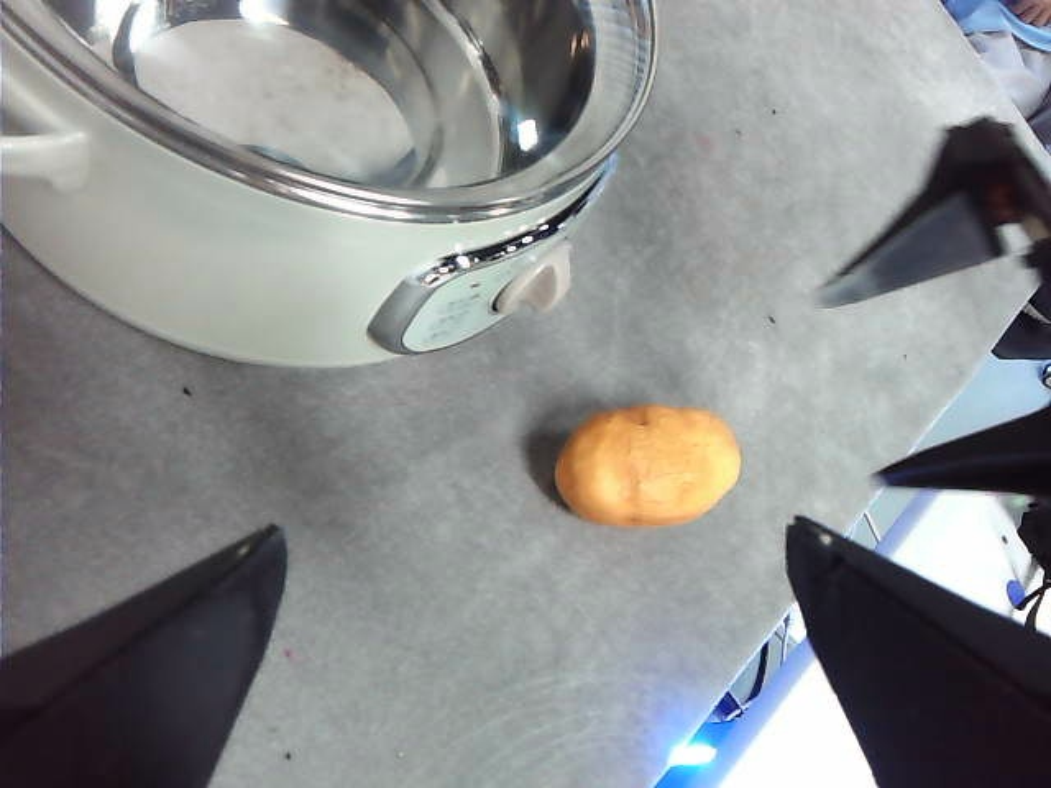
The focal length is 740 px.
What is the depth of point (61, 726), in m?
0.078
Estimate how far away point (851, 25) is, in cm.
67.0
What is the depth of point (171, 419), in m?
0.298
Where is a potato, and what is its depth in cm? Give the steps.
Location: (649, 467)
Endpoints: (647, 404), (647, 526)
Size in pixels = 526 − 404 = 122 px
Actual size ≈ 6.0 cm
Distance = focal length × actual size ÷ size in pixels = 740 × 6.0 ÷ 122 = 36.4 cm
